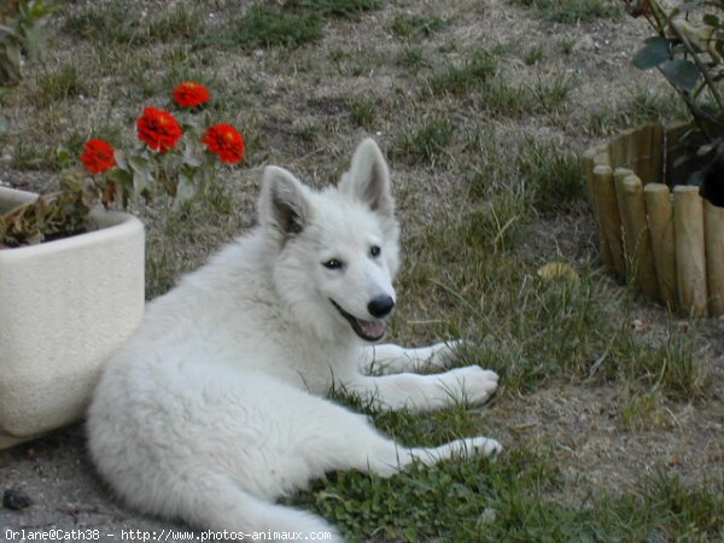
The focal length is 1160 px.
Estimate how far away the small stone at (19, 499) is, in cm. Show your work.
Edges: (2, 501), (32, 501)
Physical span ≈ 10.1 cm
Span in the image = 32 - 2 = 30 px
Distance = focal length * physical span / span in the image = 1160 * 10.1 / 30 = 390.5 cm
